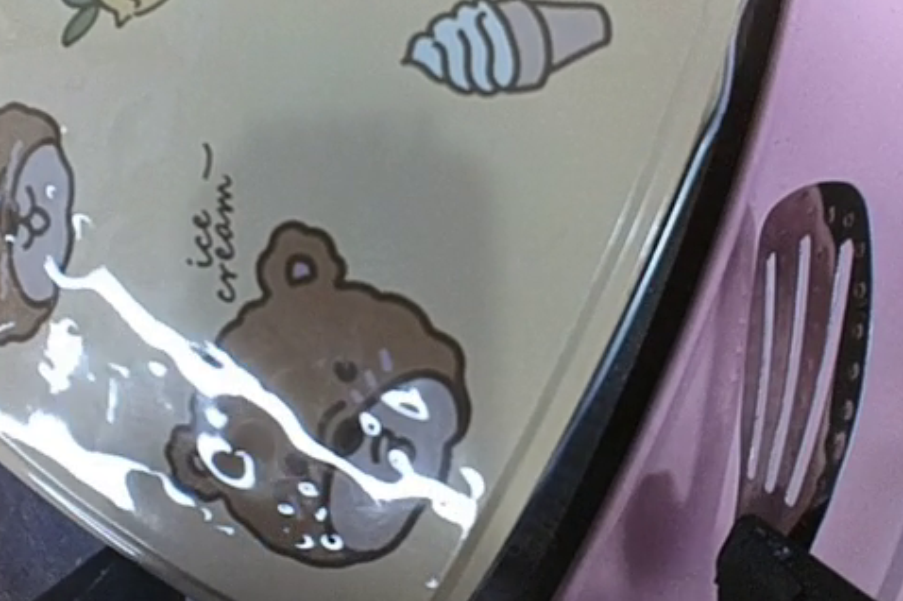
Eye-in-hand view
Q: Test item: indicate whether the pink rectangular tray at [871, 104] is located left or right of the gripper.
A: right
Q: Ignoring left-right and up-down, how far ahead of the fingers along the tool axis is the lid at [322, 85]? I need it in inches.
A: 0.6
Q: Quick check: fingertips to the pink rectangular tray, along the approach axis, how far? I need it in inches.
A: 2.5
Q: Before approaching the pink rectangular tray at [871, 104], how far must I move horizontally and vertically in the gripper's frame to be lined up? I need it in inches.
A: right: 3.9, then up: 2.4
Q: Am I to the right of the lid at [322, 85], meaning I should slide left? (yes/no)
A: yes
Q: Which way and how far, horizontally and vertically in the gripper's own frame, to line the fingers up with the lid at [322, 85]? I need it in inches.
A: left: 0.6, then up: 2.8
